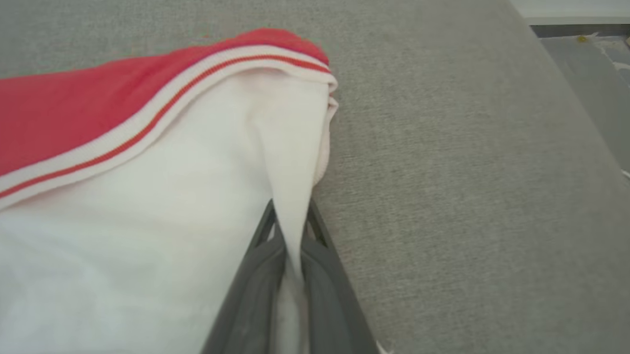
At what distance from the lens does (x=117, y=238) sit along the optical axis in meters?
0.11

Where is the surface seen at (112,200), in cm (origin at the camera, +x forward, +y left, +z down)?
(11.8, 8.6, 1.0)

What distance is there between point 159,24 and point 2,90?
0.282 ft

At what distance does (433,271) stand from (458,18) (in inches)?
6.68

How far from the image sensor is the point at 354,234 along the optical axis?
0.13 m

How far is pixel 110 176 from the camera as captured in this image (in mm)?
122

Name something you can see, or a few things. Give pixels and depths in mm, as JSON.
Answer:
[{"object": "white fabric panel", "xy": [131, 226], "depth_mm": 114}]

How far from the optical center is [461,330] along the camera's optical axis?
0.392ft

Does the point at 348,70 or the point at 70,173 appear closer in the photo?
the point at 70,173

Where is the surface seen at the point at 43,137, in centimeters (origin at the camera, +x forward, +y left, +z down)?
(12.3, 12.2, -1.8)

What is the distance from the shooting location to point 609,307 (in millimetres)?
125

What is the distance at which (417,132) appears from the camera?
155 millimetres

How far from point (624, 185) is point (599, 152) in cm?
2.2

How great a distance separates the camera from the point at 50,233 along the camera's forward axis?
109mm

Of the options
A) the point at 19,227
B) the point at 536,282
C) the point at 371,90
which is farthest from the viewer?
the point at 371,90

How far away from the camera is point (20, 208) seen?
0.11 m

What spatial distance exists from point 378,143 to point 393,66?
5.4 cm

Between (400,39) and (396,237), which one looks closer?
(396,237)
